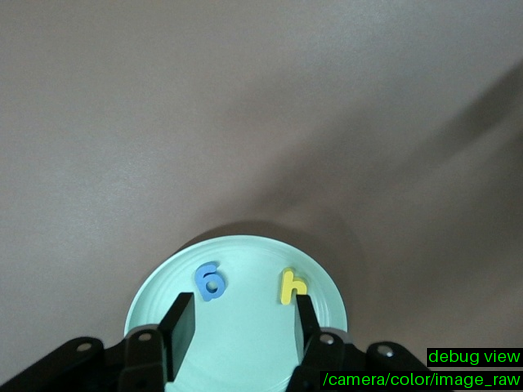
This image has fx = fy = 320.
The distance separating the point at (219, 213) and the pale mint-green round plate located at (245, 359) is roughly 150 mm.
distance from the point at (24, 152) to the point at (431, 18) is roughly 370 mm
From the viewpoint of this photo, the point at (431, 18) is 280 mm away.
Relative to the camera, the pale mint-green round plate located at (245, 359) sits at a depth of 312 mm.
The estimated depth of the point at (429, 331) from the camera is 335 mm.
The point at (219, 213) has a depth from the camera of 288 mm.
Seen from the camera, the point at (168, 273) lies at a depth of 281 mm.
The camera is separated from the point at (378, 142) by 293 mm.
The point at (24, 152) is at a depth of 261 mm.
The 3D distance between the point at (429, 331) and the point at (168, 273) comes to 277 mm.
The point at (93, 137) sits 265 mm from the camera.
